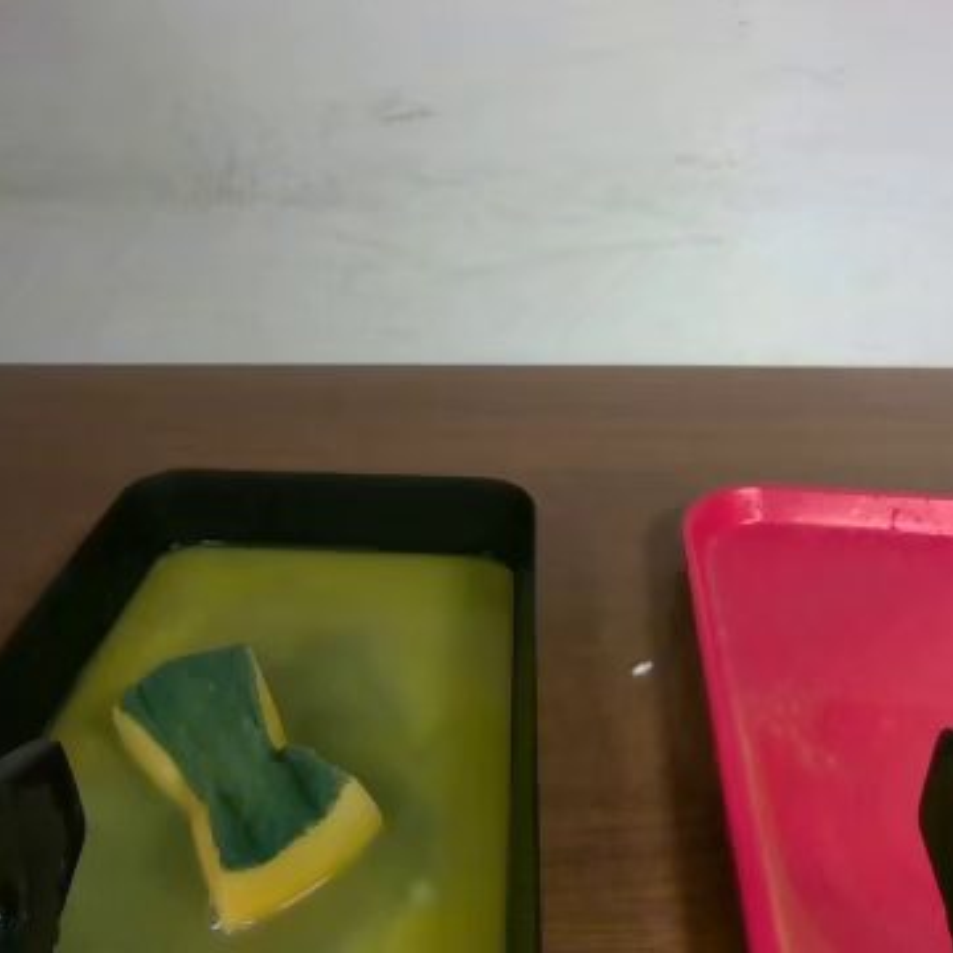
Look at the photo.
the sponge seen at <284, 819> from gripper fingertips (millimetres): 183
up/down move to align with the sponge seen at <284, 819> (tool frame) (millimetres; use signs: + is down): 130
